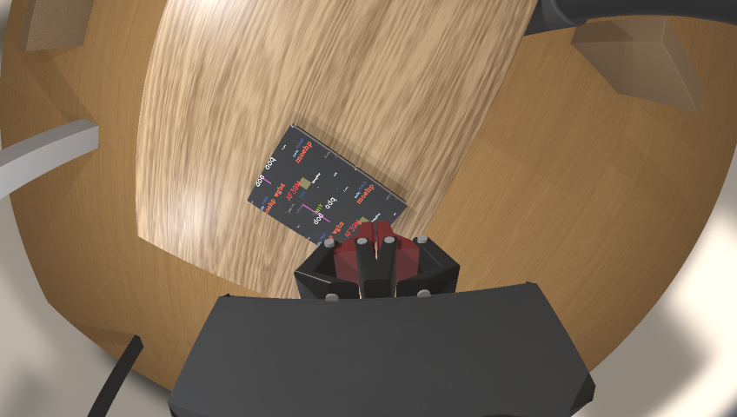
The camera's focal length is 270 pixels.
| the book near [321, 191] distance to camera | 15 in. |
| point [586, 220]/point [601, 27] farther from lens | Point [586, 220]. |
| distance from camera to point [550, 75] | 43 in. |
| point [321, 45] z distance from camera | 12 in. |
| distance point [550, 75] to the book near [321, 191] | 56 in. |
